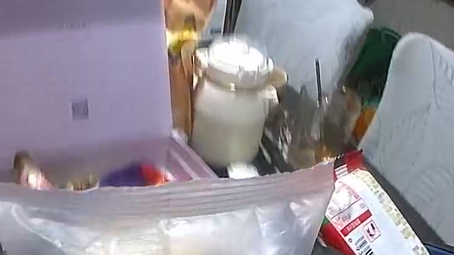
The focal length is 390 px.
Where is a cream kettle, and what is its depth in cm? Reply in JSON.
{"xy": [239, 81], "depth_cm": 44.3}
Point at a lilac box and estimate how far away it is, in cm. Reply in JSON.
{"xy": [63, 12], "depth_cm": 38.8}
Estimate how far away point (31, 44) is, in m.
0.376
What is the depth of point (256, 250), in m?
0.086
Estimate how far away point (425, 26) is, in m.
1.955
